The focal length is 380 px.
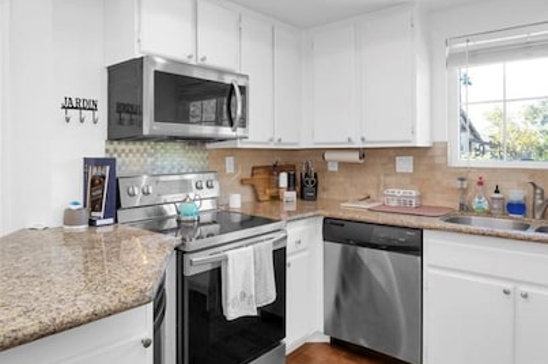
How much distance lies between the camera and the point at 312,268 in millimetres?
2692

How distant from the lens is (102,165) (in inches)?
77.1

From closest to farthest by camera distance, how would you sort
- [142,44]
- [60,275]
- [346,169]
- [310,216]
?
1. [60,275]
2. [142,44]
3. [310,216]
4. [346,169]

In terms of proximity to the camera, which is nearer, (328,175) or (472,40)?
(472,40)

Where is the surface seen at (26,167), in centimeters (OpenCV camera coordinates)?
(-135, -8, 189)

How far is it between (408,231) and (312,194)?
3.34ft

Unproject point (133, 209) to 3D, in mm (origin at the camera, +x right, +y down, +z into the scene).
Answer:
(-816, 159, 2110)

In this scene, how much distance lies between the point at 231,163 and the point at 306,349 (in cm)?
140

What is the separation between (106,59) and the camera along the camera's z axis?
2.06 m

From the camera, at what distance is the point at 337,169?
336 cm

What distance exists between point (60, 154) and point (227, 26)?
134 cm

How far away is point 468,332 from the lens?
2.28 m

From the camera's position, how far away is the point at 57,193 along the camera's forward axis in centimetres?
190

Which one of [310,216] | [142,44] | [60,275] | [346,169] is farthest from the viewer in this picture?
[346,169]

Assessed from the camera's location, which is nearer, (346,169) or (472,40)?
(472,40)

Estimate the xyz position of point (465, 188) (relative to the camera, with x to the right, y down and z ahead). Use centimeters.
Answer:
(129, 3, 286)

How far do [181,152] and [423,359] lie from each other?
192cm

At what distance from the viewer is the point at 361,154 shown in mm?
3173

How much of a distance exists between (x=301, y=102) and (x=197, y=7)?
1244 millimetres

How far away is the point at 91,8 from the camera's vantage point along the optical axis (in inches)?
78.4

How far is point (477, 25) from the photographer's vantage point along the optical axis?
2785 millimetres

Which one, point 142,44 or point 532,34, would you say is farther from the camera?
point 532,34

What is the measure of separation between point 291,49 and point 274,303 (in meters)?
1.96
